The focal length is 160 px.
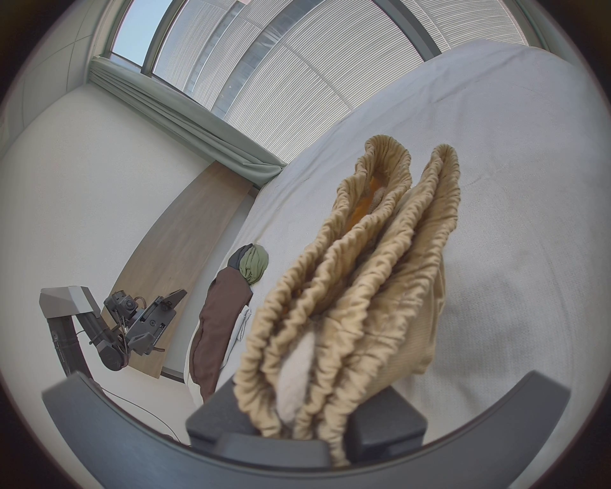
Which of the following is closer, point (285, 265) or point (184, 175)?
point (285, 265)

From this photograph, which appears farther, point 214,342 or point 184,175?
point 184,175

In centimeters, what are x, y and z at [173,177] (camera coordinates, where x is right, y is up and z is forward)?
(-94.6, 48.6, 94.4)

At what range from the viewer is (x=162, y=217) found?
2.618 feet

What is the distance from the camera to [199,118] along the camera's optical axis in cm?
88.2

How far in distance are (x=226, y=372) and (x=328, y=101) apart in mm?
1430

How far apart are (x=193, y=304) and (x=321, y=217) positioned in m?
0.86

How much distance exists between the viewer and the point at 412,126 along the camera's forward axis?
0.918 feet

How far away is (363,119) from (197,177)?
1.14m

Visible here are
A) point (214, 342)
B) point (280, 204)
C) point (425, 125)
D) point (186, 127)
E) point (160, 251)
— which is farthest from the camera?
point (186, 127)

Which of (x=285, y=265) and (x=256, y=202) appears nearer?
(x=285, y=265)

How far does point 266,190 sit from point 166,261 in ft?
2.51

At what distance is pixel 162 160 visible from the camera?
35.94 inches

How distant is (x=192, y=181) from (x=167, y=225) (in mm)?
396

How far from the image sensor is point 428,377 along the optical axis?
0.09 m

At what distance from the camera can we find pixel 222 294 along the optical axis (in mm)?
471

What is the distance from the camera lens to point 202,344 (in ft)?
1.33

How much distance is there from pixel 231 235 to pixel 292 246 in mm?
846

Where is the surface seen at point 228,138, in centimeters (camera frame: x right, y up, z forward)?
(-55.7, 78.2, 101.8)

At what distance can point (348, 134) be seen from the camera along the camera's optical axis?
0.56 meters

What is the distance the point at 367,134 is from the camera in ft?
1.41

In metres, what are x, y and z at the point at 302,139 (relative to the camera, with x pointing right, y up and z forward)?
(-0.017, 0.784, 1.108)

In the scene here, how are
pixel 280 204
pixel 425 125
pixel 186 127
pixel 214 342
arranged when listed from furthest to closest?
pixel 186 127, pixel 280 204, pixel 214 342, pixel 425 125
